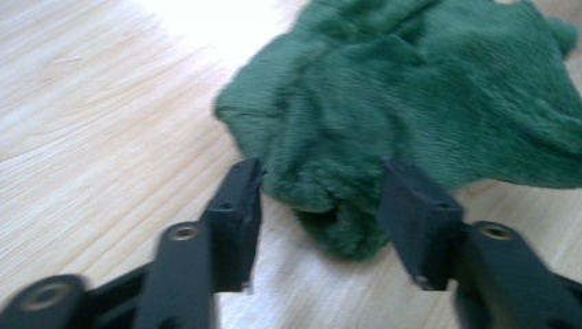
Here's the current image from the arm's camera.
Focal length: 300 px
estimated depth of the cloth @ 412,88	10.6 cm.
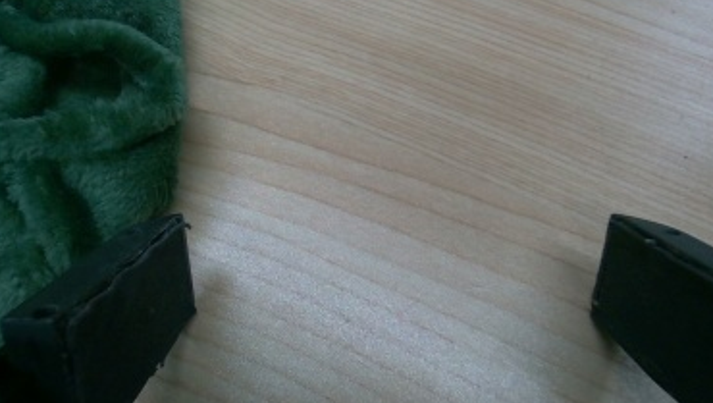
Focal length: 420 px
estimated depth of the point at 357,189	10.9 cm.
